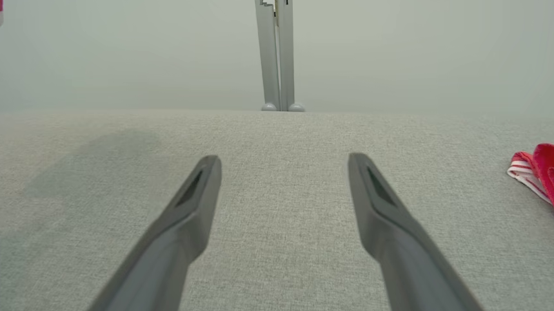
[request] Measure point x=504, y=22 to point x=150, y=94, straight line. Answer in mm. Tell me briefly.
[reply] Taking depth into account, point x=504, y=22 and point x=150, y=94 are 803 mm apart.
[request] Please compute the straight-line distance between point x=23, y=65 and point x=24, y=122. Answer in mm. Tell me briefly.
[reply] As the crow flies, point x=23, y=65 to point x=24, y=122 is 498 mm.
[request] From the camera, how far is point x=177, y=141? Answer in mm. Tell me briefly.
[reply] From the viewpoint of this photo, point x=177, y=141 is 396 mm away.
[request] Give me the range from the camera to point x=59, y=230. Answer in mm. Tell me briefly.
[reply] Relative to the camera, point x=59, y=230 sits at a depth of 280 mm.
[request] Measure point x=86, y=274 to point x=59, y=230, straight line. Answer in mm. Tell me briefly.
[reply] The distance separating point x=86, y=274 and point x=59, y=230 is roughly 64 mm.
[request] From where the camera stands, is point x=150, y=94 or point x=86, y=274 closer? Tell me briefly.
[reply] Out of point x=150, y=94 and point x=86, y=274, closest to the camera is point x=86, y=274.
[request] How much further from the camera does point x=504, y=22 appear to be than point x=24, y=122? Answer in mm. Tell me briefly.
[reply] Point x=504, y=22 is farther from the camera than point x=24, y=122 by 102 mm.
